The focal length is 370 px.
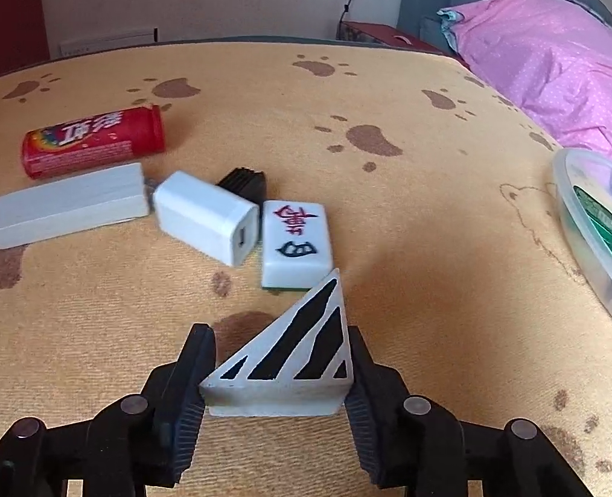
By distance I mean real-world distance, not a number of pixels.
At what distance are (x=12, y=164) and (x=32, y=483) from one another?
23.3cm

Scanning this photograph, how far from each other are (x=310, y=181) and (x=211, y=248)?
0.083 m

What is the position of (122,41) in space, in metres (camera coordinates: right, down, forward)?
(-0.710, -0.822, 1.178)

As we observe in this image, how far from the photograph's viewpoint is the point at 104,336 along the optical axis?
133mm

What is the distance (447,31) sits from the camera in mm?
1293

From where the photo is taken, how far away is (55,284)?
0.143 m

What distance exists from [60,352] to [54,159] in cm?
11.6

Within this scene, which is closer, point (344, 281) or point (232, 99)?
point (344, 281)

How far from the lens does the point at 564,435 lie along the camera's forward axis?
129 millimetres

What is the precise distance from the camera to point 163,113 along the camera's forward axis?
0.250 m

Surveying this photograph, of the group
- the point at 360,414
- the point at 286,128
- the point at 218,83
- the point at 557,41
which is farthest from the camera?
the point at 557,41

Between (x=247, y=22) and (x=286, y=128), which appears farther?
(x=247, y=22)

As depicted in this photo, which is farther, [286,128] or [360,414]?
[286,128]

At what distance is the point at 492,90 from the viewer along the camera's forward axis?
16.47 inches

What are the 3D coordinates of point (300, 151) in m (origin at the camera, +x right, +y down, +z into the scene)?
(-0.003, -0.063, 0.237)

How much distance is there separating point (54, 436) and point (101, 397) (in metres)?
0.055

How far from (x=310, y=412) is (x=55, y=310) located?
0.386ft

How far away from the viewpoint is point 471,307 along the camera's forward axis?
17.3 cm

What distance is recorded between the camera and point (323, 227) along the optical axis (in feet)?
0.548

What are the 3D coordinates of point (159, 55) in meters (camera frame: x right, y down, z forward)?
(-0.151, -0.203, 0.331)

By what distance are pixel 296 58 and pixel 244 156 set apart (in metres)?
0.198

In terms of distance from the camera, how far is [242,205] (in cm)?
15.3

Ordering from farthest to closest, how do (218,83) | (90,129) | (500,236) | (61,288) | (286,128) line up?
(218,83) → (286,128) → (500,236) → (90,129) → (61,288)
